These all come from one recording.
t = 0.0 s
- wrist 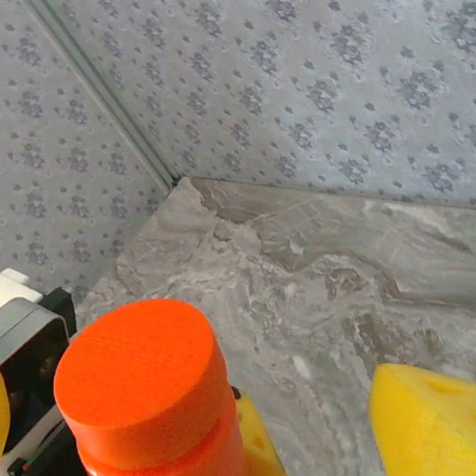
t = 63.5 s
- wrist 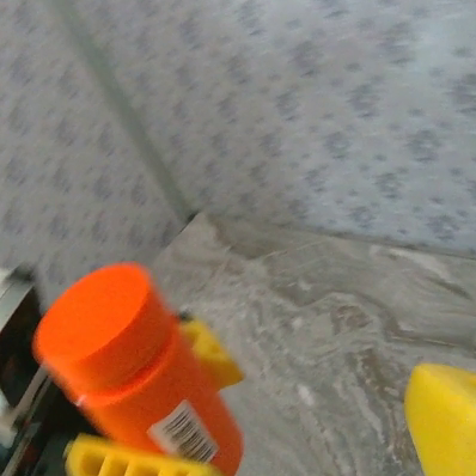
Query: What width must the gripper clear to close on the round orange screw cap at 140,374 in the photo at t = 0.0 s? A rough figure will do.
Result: approx. 5 cm
